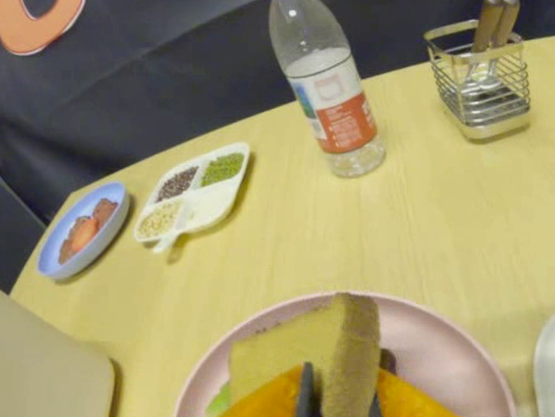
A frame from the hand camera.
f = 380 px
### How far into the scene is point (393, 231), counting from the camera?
11.6 in from the camera.

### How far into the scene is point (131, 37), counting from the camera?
24.6 in from the camera.

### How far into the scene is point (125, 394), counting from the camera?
11.0 in from the camera.

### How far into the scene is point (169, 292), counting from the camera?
14.0 in from the camera.

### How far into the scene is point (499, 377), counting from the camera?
5.7 in from the camera.

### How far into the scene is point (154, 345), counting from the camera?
12.2 in from the camera.

